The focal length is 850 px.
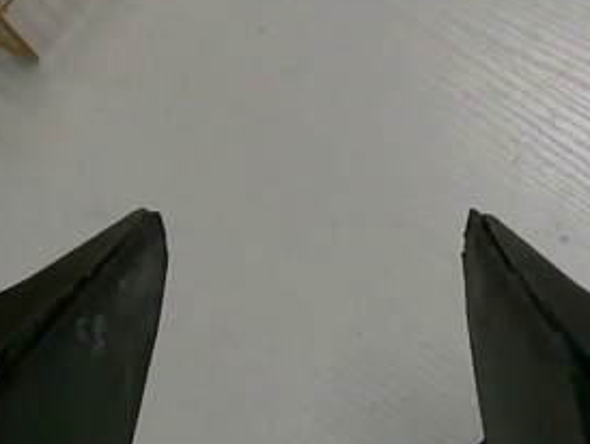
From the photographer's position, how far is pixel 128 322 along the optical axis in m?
0.130

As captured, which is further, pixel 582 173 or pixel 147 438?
pixel 147 438

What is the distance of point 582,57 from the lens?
14.41 inches

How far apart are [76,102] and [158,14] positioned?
7.0 cm

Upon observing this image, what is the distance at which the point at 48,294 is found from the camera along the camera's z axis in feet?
0.349

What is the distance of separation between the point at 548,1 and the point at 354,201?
131 millimetres

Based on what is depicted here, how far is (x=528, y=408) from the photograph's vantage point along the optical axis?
101mm

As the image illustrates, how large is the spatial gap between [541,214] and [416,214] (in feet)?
0.189

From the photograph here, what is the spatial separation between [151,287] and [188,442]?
302mm

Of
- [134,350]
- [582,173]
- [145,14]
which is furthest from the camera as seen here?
[145,14]

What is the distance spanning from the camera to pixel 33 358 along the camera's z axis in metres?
0.093

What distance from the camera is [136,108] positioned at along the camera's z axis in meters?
0.469

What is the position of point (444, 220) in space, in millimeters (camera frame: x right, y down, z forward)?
(69, -1, 386)

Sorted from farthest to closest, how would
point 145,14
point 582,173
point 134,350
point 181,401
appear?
point 145,14
point 181,401
point 582,173
point 134,350

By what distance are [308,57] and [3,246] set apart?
21.2cm

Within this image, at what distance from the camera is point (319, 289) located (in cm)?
40.9

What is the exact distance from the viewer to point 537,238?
367mm

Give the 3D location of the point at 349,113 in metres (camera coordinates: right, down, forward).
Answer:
(0.027, -0.054, 0.412)

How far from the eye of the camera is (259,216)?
428 millimetres

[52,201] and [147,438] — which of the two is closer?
[147,438]

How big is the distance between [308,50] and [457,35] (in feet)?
0.256

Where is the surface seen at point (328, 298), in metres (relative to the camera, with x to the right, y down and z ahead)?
(0.016, 0.035, 0.407)
